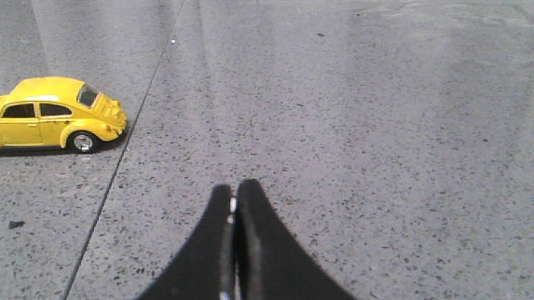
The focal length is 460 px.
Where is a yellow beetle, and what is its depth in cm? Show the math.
Position in the image: (54, 111)
Edges: (37, 77), (40, 146)
Span in pixels = √((40 - 37)² + (146 - 77)²) = 69 px
True span ≈ 4.7 cm
Distance = focal length · true span / span in pixels = 460 · 4.7 / 69 = 31.3 cm
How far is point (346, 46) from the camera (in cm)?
47.2
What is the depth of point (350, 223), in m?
0.234
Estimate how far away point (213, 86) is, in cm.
39.0
